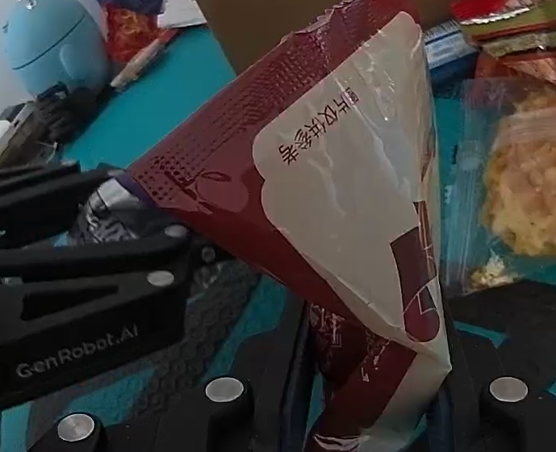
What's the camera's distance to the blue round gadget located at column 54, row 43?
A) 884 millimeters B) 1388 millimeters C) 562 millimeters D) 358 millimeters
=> D)
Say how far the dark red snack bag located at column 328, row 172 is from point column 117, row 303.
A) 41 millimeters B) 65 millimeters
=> B)
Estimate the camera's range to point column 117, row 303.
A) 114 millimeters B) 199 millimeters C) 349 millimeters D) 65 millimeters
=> A)
